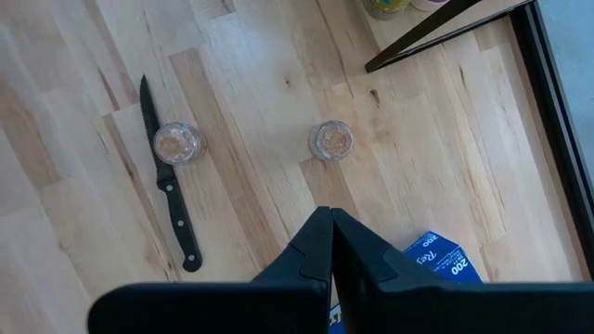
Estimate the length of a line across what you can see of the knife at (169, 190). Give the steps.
Real size ≈ 19.5 cm
Opposite edges: (140, 95), (195, 271)
Size in pixels = √((195 - 140)² + (271 - 95)²) = 184 px
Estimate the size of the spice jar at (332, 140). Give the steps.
Real size ≈ 4.3 cm
Opposite edges: (310, 140), (354, 140)
Size in pixels = 354 - 310 = 44 px
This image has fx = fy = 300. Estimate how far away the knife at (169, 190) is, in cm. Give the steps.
Distance = focal length · real size / size in pixels = 300 · 19.5 / 184 = 31.8 cm
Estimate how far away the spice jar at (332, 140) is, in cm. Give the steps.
Distance = focal length · real size / size in pixels = 300 · 4.3 / 44 = 29.3 cm
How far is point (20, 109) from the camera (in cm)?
30.0
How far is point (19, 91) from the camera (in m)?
0.299
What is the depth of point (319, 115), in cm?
34.5
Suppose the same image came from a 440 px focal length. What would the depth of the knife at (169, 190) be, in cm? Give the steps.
Distance = focal length · real size / size in pixels = 440 · 19.5 / 184 = 46.6 cm
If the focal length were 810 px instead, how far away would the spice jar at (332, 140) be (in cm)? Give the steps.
Distance = focal length · real size / size in pixels = 810 · 4.3 / 44 = 79.2 cm
